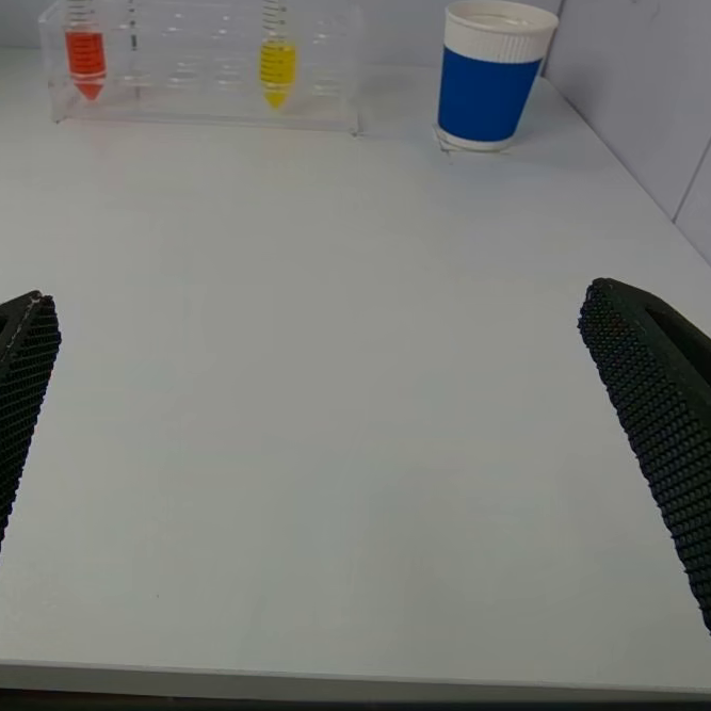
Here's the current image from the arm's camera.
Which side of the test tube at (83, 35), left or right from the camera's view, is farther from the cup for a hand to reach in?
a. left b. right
a.

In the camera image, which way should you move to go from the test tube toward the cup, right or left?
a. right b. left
a.

